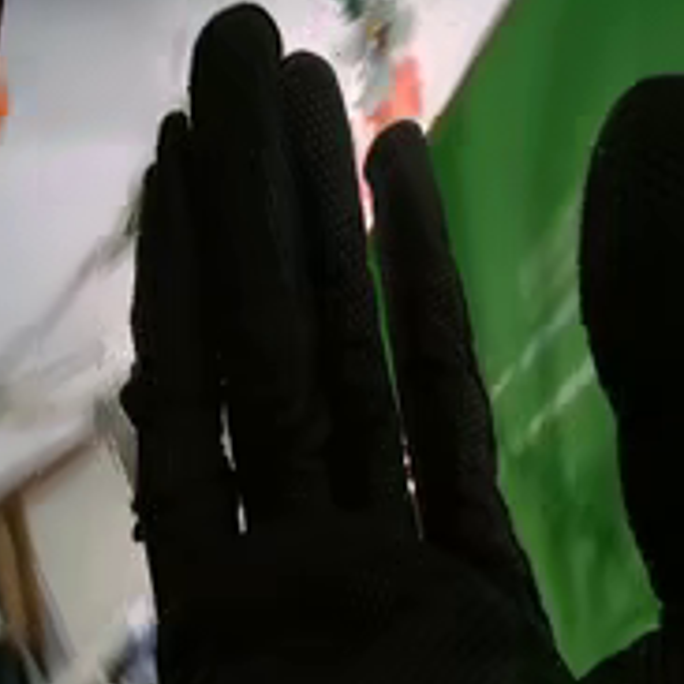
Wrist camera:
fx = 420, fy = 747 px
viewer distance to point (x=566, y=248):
121 cm
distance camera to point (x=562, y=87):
116 cm
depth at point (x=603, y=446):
123 cm
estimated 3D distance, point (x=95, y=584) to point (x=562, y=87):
220 cm
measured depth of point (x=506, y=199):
127 cm
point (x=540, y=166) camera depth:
121 cm
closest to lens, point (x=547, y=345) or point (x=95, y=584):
point (x=547, y=345)
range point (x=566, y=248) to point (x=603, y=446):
34 cm
